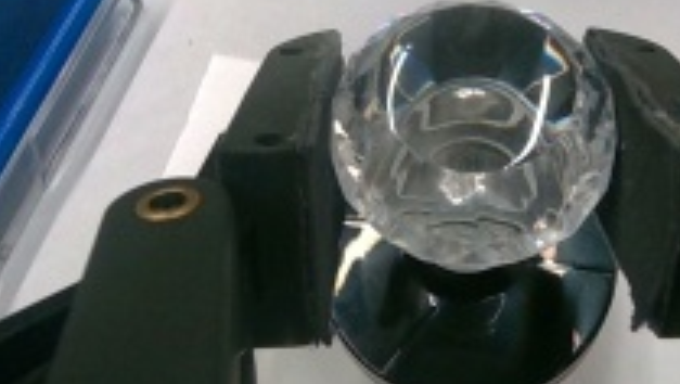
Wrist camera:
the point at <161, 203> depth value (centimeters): 8
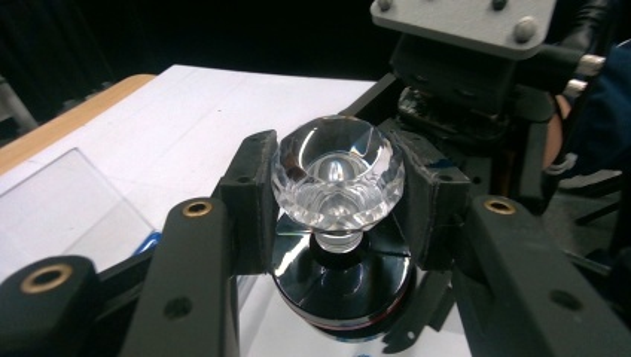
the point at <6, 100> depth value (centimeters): 134
